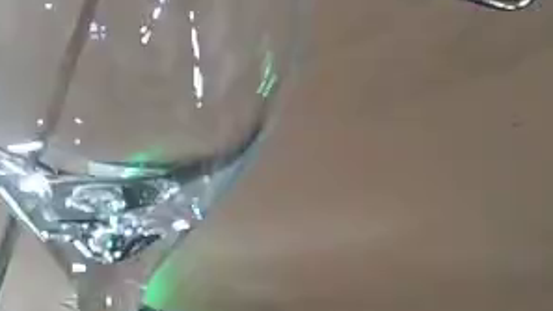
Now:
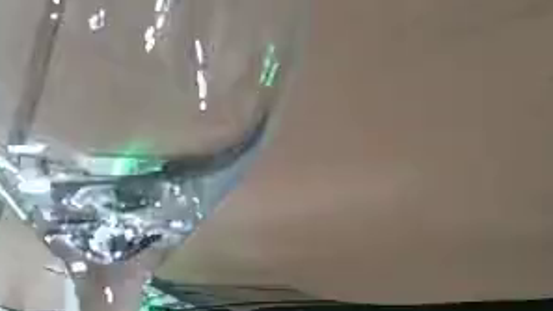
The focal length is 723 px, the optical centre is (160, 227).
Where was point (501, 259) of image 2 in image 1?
[492, 298]
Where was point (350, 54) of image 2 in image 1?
[334, 103]
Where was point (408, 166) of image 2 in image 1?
[395, 206]
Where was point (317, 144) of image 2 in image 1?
[311, 184]
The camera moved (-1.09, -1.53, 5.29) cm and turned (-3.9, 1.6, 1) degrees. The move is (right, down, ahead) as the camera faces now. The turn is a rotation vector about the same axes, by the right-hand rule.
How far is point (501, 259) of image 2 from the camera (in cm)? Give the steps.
Match in image 1: (492, 298)
Lens distortion: small
With the camera's turn undone = (492, 298) rotated by (3.9, -1.6, -1) degrees = (467, 242)
Parallax in x = 467 - 501 = -34 px
Pixels from centre = 467 - 160 = 307 px
Depth = (focal length * move right - pixels from centre * move ahead) / parallax = (723 * (-1.09) - 307 * 5.29) / (-34) = (-788.07 - 1624.03) / (-34) = -2412.1 / (-34) = 70.9 cm
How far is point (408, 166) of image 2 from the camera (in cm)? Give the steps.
Match in image 1: (395, 206)
Lens distortion: small
With the camera's turn undone = (395, 206) rotated by (3.9, -1.6, -1) degrees = (373, 153)
Parallax in x = 373 - 408 = -35 px
Pixels from centre = 373 - 160 = 213 px
Depth = (focal length * move right - pixels from centre * move ahead) / parallax = (723 * (-1.09) - 213 * 5.29) / (-35) = (-788.07 - 1126.77) / (-35) = -1914.84 / (-35) = 54.7 cm
